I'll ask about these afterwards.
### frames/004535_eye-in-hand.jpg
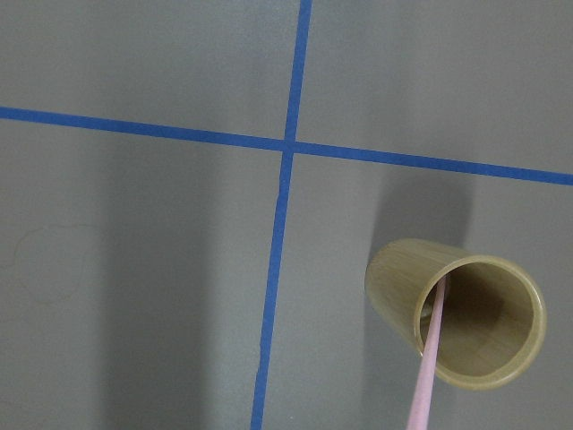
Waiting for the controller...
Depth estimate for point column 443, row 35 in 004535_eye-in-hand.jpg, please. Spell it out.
Thirty-seven centimetres.
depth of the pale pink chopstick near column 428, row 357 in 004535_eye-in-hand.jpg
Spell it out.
Twenty-four centimetres.
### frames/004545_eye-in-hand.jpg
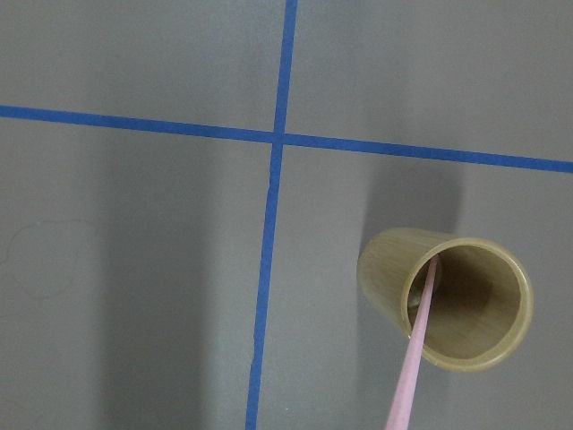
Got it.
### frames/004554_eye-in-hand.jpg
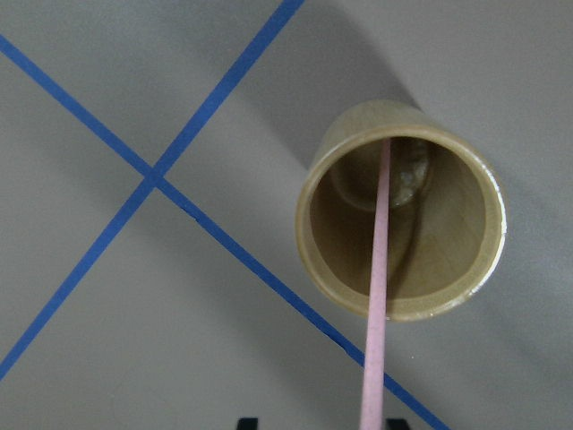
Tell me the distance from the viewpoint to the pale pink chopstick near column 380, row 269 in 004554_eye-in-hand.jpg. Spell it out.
Eighteen centimetres.
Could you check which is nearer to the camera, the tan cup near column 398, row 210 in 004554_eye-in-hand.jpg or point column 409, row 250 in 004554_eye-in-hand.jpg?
Point column 409, row 250 in 004554_eye-in-hand.jpg.
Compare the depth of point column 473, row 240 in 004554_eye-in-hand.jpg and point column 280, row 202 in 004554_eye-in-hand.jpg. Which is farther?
Point column 280, row 202 in 004554_eye-in-hand.jpg.
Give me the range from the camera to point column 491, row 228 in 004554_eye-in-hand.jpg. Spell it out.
Sixteen centimetres.
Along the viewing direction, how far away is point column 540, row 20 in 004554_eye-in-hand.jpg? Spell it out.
Twenty-four centimetres.
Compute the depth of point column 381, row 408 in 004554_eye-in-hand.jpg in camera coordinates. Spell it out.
Fifteen centimetres.
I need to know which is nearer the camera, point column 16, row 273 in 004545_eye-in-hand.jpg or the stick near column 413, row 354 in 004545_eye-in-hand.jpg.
The stick near column 413, row 354 in 004545_eye-in-hand.jpg.
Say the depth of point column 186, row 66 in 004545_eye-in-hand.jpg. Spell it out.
Thirty-six centimetres.
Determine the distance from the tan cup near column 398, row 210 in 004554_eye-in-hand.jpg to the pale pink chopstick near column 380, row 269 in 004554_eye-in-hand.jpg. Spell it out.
Ten centimetres.
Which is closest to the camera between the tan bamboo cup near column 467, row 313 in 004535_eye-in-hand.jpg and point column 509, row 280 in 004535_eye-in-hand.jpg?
Point column 509, row 280 in 004535_eye-in-hand.jpg.
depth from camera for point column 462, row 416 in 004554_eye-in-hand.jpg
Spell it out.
Thirty-four centimetres.
